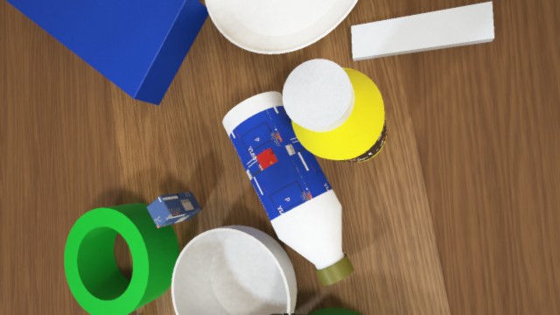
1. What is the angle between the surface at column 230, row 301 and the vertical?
90°
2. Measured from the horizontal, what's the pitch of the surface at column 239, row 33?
23°
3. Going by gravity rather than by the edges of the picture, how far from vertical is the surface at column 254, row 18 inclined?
90°
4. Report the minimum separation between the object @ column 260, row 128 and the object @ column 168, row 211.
8 centimetres
